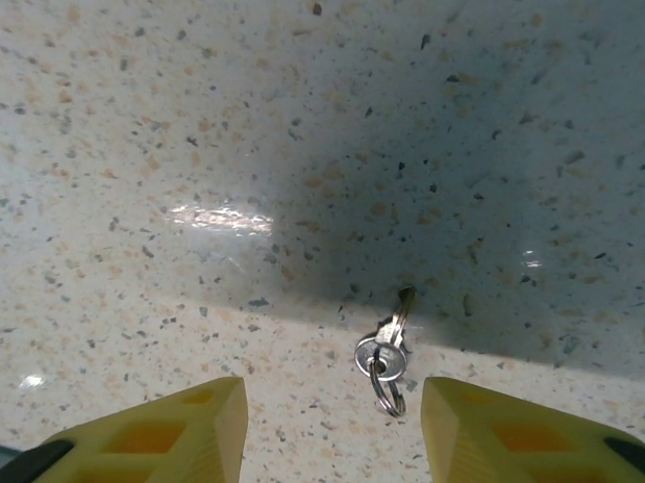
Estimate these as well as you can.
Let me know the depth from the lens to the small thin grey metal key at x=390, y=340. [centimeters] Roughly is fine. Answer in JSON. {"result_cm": 11}
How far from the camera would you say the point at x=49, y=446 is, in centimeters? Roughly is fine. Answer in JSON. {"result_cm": 6}
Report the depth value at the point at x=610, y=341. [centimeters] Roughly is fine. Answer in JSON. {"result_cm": 10}
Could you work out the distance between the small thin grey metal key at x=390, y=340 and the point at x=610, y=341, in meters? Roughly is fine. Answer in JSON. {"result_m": 0.05}
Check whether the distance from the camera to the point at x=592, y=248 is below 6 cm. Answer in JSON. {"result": false}
